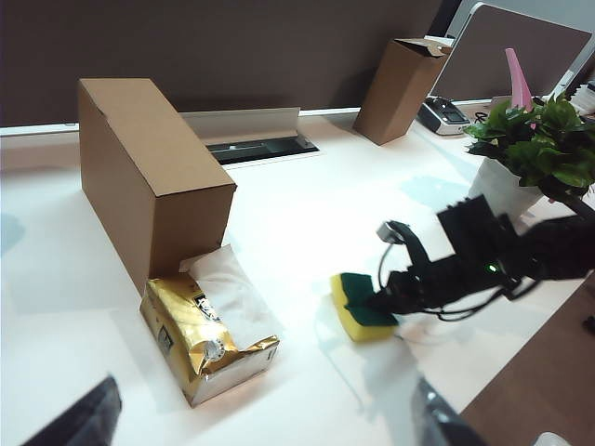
Can you confirm the tissue pack near column 209, row 338 lies to the right of the end effector? Answer yes or no.
=> no
What is the distance between the camera and the tissue pack near column 209, row 338 in metres?
=> about 0.435 m
